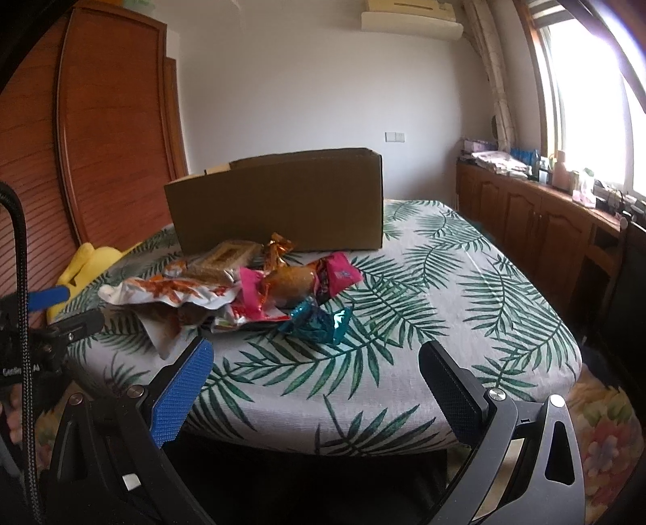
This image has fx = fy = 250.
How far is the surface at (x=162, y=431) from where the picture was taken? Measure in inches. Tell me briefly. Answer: Roughly 2.2 inches.
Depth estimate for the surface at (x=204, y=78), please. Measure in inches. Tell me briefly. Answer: The depth is 64.1 inches.
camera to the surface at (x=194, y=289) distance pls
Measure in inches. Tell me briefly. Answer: Roughly 8.2 inches.
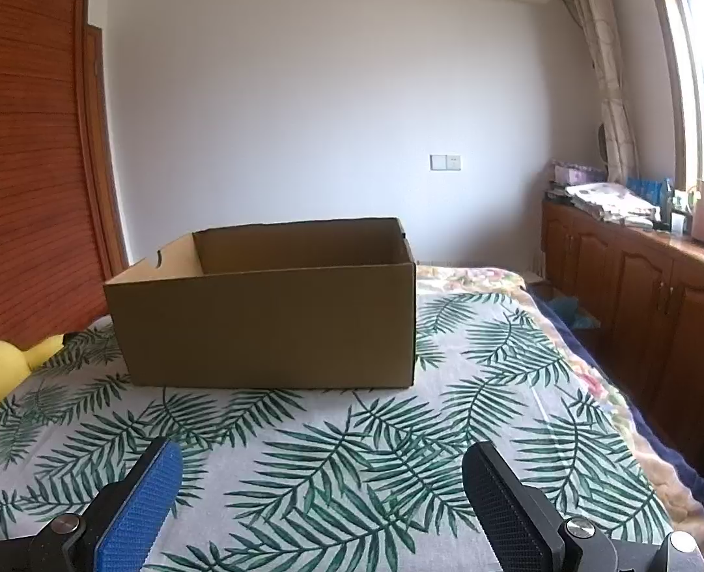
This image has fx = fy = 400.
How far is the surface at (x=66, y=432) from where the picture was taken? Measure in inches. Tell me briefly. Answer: Roughly 12.0 inches.
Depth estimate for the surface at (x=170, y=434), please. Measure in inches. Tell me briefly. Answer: The depth is 12.2 inches.
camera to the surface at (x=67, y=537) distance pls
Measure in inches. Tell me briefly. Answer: Roughly 2.2 inches.
